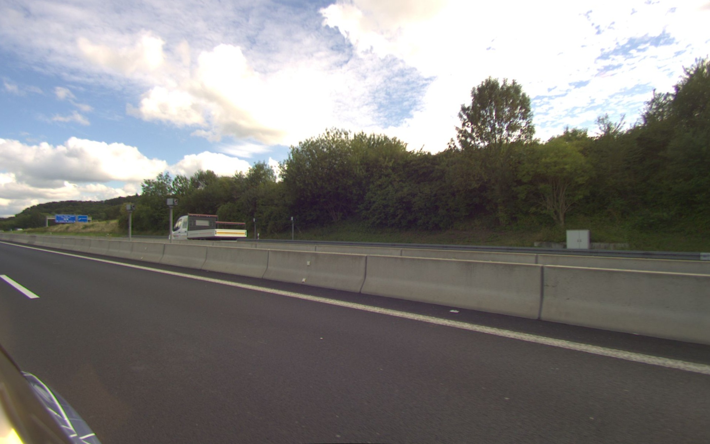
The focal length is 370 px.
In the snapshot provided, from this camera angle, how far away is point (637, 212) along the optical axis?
896 inches

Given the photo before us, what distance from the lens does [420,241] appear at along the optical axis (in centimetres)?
2954

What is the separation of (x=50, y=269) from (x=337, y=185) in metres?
23.1

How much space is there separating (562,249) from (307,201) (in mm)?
24881

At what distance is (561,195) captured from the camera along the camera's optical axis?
2411cm

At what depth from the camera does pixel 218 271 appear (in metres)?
11.7

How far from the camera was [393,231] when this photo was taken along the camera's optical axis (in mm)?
32164

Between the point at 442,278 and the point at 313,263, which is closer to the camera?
the point at 442,278

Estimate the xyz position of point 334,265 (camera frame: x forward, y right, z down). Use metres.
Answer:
(8.56, -0.35, 1.02)

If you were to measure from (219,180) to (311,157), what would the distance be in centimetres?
2601

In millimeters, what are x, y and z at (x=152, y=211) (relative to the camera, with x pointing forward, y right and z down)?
(63563, -33943, -1606)

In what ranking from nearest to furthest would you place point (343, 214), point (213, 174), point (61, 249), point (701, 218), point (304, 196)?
1. point (701, 218)
2. point (61, 249)
3. point (304, 196)
4. point (343, 214)
5. point (213, 174)

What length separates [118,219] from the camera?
76394 mm

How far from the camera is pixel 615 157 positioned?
72.3 feet

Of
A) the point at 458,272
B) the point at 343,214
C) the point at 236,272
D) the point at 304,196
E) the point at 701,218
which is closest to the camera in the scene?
the point at 458,272

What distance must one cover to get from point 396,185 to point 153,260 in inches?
874

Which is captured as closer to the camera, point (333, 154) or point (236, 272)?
point (236, 272)

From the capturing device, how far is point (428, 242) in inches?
1139

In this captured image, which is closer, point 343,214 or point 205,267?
point 205,267

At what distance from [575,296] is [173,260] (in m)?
13.3

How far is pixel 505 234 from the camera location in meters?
26.1

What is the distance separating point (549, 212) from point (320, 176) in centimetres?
1893

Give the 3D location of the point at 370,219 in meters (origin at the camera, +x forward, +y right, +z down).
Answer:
(33.78, 1.94, -0.15)
